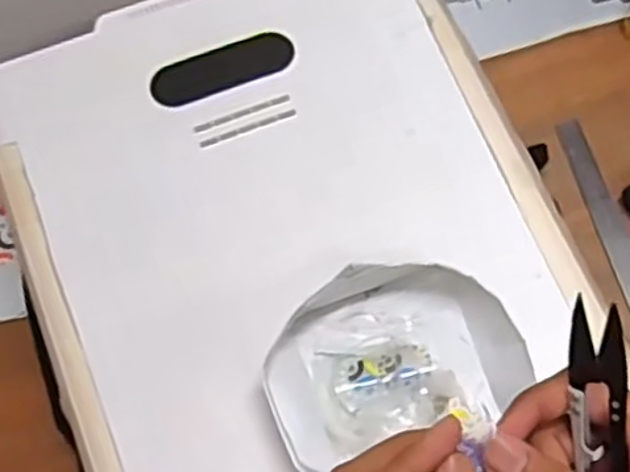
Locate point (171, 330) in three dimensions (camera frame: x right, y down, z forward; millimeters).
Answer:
(-109, 76, 661)

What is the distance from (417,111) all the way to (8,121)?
1.101 ft

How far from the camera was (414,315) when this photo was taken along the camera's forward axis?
0.605 meters

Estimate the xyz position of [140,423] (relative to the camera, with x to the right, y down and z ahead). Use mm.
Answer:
(-128, 141, 619)

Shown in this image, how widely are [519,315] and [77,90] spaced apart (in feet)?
1.362

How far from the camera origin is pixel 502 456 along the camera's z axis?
304mm

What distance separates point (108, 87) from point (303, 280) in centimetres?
23.3

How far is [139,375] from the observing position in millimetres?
637

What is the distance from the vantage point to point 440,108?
2.268ft

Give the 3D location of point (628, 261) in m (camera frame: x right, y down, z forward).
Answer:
(0.313, 0.024, 0.786)

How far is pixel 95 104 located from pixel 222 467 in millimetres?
322

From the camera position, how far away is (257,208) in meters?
0.701

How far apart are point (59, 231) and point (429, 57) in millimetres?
332

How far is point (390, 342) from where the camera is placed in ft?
1.963

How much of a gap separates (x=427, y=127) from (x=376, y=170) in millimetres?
55

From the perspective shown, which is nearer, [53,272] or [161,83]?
[53,272]

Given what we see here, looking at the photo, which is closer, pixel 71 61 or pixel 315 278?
pixel 315 278

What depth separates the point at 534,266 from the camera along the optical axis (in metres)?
0.623

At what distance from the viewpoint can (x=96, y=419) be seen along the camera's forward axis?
618 mm

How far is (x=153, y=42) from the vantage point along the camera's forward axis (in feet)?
2.507
